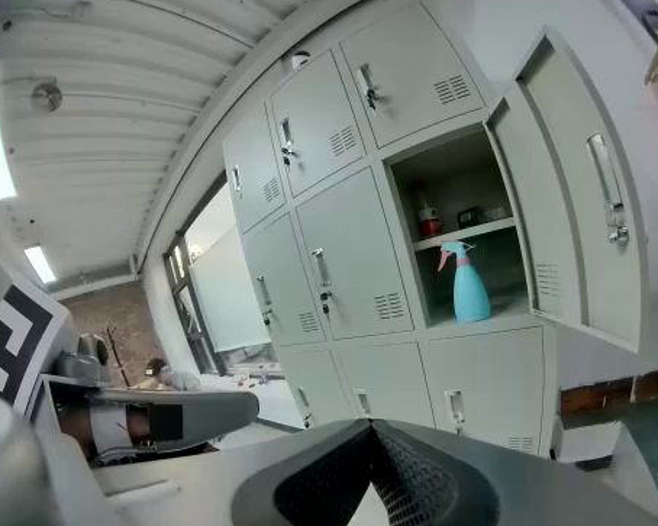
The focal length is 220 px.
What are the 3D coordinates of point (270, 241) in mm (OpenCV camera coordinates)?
(-198, -75, 758)

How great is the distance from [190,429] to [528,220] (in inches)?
21.19

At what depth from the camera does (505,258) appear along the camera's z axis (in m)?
0.633

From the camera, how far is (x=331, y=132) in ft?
1.897

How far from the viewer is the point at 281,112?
27.00 inches

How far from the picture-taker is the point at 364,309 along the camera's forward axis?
1.843ft

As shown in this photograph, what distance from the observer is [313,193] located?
62.9cm

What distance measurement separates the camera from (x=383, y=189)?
19.87 inches

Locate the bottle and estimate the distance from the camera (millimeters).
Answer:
[467,283], 422 millimeters

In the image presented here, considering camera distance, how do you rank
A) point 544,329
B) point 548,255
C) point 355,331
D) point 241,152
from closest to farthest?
point 548,255, point 544,329, point 355,331, point 241,152

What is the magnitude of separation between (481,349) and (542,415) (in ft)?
0.800

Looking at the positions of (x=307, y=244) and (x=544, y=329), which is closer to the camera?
(x=544, y=329)

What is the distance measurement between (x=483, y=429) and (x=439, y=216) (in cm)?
73.4

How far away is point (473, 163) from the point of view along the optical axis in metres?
0.601

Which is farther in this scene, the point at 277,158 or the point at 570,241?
the point at 277,158

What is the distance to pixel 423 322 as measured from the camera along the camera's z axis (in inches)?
18.30

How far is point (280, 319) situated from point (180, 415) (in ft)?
2.255

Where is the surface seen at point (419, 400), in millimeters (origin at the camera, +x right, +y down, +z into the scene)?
(235, 368, 477)
